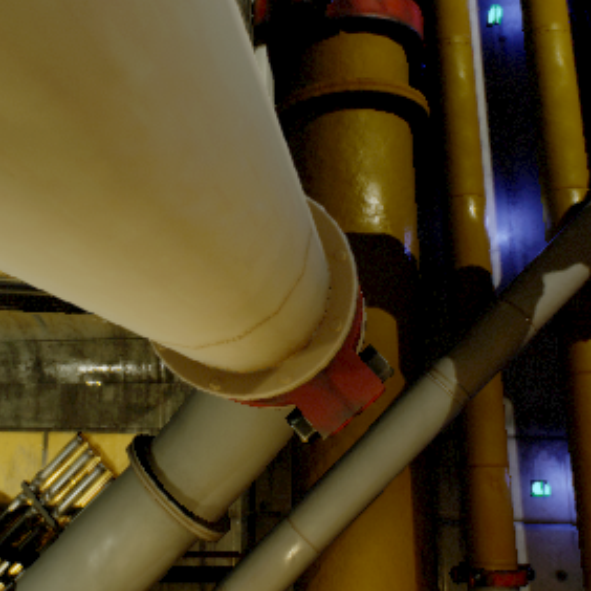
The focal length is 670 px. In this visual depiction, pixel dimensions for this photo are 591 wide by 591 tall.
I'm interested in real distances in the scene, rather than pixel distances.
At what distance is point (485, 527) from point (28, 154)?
353cm

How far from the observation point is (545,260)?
3.44 m

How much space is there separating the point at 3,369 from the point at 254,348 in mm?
3093

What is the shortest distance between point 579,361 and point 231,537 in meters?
2.08

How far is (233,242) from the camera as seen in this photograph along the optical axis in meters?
0.99

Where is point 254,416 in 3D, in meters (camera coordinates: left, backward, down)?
(0.19, -2.81, 0.50)

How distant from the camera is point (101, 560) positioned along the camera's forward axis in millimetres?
3048

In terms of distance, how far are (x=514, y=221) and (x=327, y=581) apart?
2414mm

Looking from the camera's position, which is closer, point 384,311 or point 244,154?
point 244,154

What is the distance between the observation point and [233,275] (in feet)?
3.56

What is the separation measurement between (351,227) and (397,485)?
136cm

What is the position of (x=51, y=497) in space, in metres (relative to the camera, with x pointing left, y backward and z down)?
(1.45, -3.81, 1.18)

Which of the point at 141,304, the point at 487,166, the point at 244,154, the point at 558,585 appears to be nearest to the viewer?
the point at 244,154

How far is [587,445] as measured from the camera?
12.0 ft

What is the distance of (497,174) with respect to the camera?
4.43 m

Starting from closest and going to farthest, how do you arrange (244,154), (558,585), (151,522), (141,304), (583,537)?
(244,154)
(141,304)
(151,522)
(583,537)
(558,585)

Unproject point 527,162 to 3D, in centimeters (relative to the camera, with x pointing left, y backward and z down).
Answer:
(-142, -442, -84)

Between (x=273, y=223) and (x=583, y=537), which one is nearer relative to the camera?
(x=273, y=223)

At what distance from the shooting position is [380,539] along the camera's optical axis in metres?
3.38

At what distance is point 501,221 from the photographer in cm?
436

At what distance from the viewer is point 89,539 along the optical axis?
3.08 m

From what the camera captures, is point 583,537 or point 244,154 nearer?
point 244,154

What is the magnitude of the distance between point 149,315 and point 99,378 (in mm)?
3098
